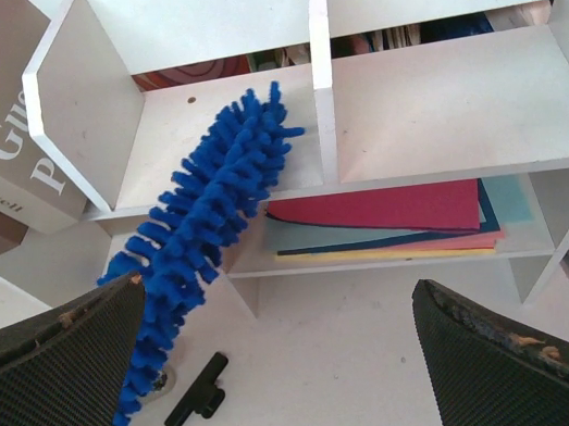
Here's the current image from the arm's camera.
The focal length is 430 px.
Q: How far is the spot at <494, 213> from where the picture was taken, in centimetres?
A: Approx. 41.2 centimetres.
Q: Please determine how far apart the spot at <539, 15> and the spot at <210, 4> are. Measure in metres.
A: Approx. 0.283 metres.
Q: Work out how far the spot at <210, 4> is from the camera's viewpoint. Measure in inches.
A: Approx. 13.8 inches.
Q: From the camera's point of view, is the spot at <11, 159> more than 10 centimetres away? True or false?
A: True.
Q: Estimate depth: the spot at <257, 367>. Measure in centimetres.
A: Approx. 50.2 centimetres.
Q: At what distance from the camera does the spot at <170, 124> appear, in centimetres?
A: Approx. 39.9 centimetres.
